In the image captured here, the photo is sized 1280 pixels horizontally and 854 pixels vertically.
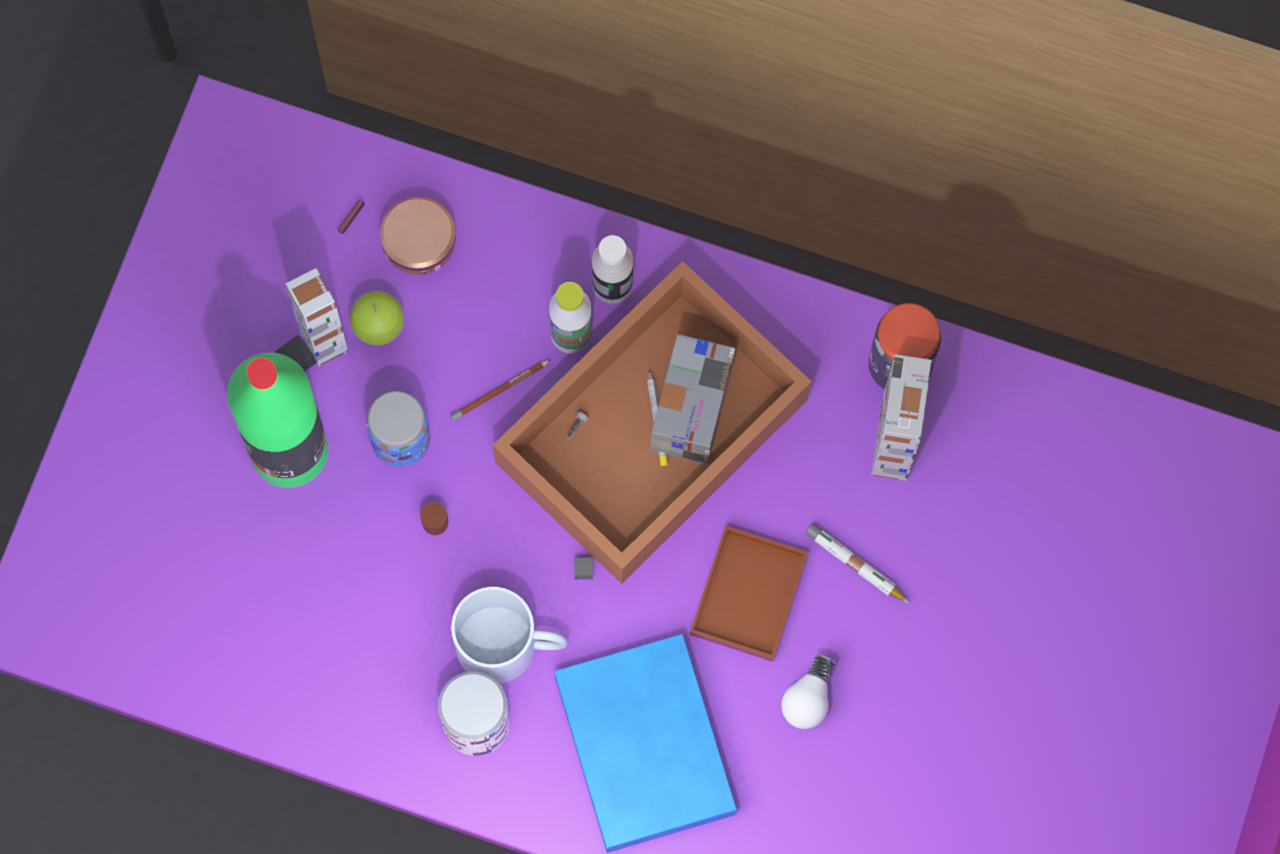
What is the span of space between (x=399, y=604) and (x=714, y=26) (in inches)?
31.60

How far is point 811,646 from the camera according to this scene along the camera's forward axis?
12.147ft

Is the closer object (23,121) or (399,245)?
(399,245)

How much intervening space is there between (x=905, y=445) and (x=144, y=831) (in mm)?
1322

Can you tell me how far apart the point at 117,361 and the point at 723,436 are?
2.269ft

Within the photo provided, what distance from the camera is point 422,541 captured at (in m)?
3.73

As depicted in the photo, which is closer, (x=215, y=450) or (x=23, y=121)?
(x=215, y=450)

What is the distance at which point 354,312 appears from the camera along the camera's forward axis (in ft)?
12.31

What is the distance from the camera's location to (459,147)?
464.9cm

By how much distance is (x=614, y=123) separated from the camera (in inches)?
173.07

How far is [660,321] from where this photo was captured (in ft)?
12.46

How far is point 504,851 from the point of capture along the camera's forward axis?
4.39 metres

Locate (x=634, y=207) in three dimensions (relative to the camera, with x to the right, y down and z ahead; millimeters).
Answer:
(-8, -304, 4628)

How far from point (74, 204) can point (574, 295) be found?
1.21 m

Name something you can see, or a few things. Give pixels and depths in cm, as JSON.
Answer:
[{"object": "tray", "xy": [748, 593], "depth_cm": 371.5}, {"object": "box", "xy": [692, 399], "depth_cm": 369.1}]

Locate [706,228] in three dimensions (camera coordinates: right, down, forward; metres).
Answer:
(0.092, -0.275, 4.620)

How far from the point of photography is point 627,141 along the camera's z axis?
444.4cm
